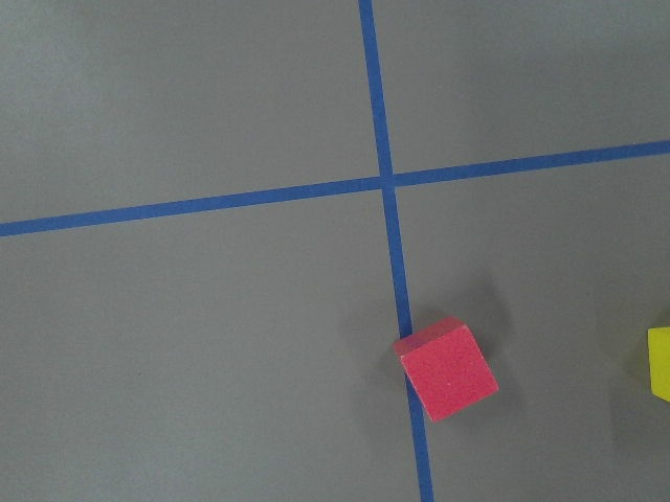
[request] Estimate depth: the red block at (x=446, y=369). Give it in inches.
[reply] About 13.1 inches.
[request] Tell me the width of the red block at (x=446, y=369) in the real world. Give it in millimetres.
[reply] About 52 millimetres.
